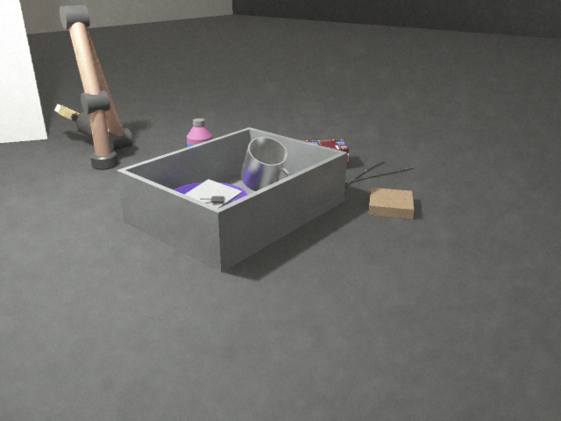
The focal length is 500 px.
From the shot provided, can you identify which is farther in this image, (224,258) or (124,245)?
(124,245)

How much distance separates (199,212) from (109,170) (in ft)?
1.87

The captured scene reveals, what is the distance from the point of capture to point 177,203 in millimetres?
911

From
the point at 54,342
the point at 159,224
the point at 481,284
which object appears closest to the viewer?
the point at 54,342

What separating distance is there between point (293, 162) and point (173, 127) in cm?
64.3

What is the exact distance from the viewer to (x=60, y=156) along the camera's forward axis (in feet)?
4.70

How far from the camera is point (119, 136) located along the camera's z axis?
142.3cm

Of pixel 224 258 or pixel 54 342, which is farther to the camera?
pixel 224 258

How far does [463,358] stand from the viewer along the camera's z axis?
708mm

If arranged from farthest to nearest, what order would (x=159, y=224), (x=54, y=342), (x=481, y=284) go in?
(x=159, y=224)
(x=481, y=284)
(x=54, y=342)

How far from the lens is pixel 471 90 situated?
7.279 feet

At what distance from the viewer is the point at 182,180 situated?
1.15 metres

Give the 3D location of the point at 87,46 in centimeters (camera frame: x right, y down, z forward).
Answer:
(-49.1, -41.5, 125.0)

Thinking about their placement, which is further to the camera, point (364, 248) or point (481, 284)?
point (364, 248)

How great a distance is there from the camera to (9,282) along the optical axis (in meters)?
0.86

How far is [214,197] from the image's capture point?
1.04m

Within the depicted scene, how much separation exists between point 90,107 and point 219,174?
37.8 centimetres

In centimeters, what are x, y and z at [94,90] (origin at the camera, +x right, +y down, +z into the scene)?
(-47.9, -30.8, 126.8)

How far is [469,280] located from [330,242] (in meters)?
0.26

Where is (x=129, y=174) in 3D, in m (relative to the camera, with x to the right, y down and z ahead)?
(-0.305, -0.073, 0.995)

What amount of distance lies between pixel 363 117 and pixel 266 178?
2.807 feet

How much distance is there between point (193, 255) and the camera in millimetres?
935

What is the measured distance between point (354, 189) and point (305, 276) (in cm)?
40.9
